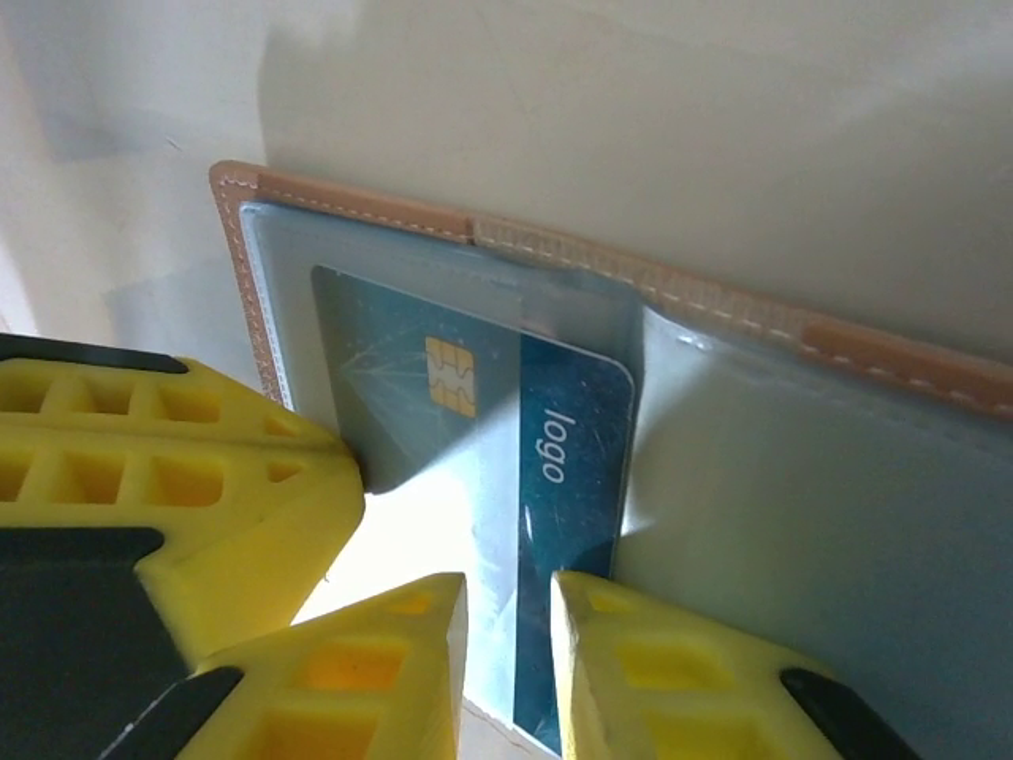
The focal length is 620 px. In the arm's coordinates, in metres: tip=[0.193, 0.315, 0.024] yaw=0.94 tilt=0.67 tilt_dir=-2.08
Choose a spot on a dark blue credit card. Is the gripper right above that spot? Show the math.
Dark blue credit card: at (554, 444)
Spot straight below the gripper: (536, 577)
Offset right in the image ≈ 0.001 m
Offset up in the image ≈ 0.027 m
Image right, in the arm's axes = (cos(yaw), sin(yaw)) = (cos(0.94), sin(0.94)) = (0.590, 0.808)
Image up, in the arm's axes = (-sin(yaw), cos(yaw)) = (-0.808, 0.590)
Move = offset right * image right + offset up * image up = 0.001 * (0.590, 0.808) + 0.027 * (-0.808, 0.590) = (-0.021, 0.017) m
New position = tip + move = (0.193, 0.315) + (-0.021, 0.017) = (0.172, 0.332) m
Distance to move = sqrt((-0.021)^2 + 0.017^2) = 0.027 m
Lined up (within 0.02 m)? 0.027 >= 0.02, so no
